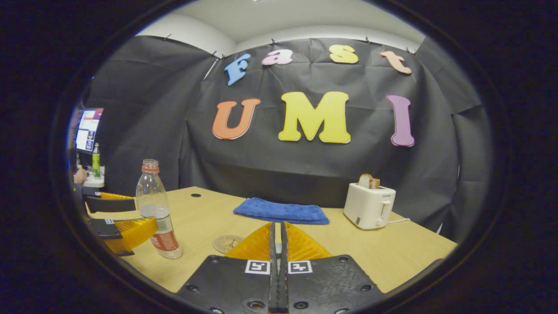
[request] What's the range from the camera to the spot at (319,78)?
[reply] 68.4 cm
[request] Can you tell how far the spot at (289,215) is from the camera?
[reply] 48.3 cm
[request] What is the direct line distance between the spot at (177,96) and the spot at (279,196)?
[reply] 107.7 cm
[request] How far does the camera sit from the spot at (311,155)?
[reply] 64.1 cm
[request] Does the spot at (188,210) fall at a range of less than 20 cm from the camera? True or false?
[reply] False
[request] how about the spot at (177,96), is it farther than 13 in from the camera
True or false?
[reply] True
